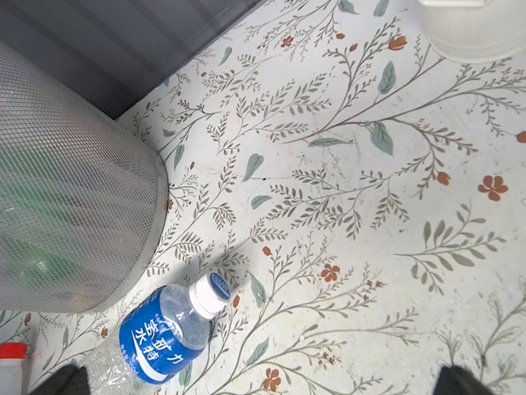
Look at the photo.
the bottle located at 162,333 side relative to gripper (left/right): left
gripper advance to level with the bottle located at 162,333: 6 in
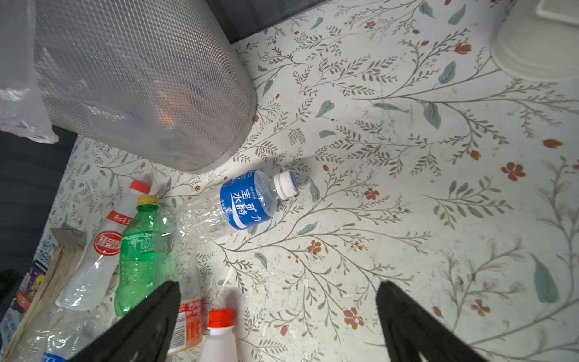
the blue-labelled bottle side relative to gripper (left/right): left
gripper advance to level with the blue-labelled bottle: 5 in
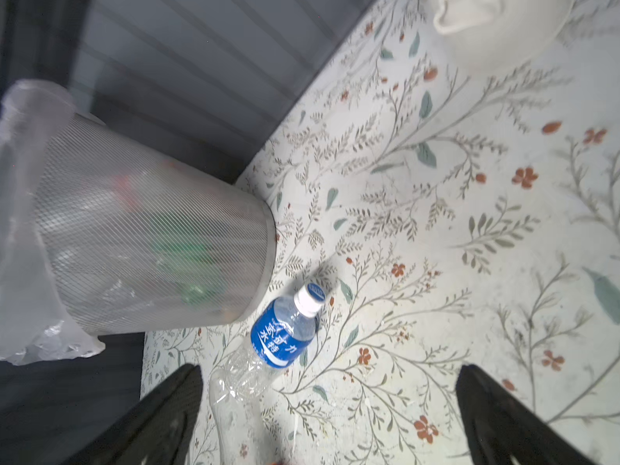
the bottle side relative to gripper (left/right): left
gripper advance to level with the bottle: 6 in
